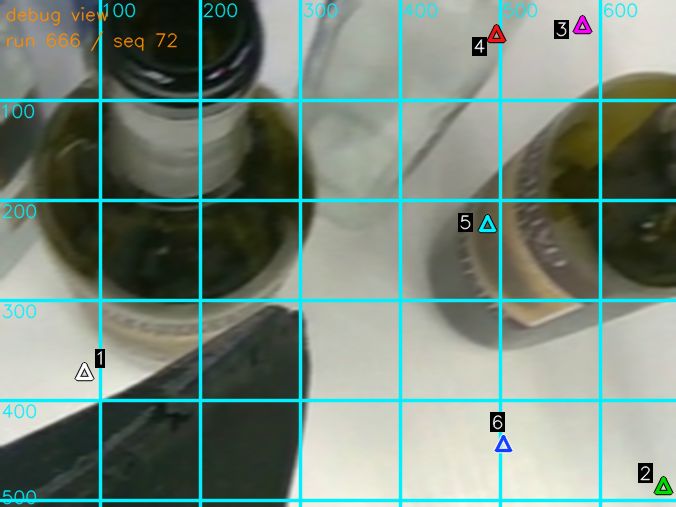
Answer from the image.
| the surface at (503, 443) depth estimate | 18.6 inches |
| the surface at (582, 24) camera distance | 20.5 inches |
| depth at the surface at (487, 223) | 14.8 inches |
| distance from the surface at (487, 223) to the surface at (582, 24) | 7.8 inches |
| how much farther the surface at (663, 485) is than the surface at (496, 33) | 7.3 inches |
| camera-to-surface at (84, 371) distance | 17.9 inches |
